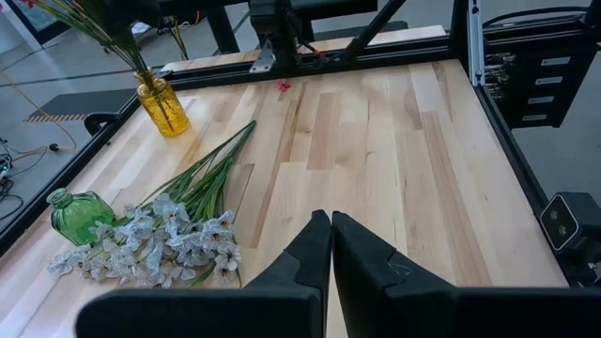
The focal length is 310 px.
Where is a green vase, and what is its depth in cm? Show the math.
Pixel: (82, 209)
Edges: (55, 191), (91, 226)
Apparent size = √((91 - 55)² + (226 - 191)²) = 50 px
Physical size ≈ 6.6 cm
Depth = focal length · physical size / apparent size = 310 · 6.6 / 50 = 40.9 cm
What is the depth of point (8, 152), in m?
2.494
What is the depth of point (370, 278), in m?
0.063
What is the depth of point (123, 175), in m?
0.543
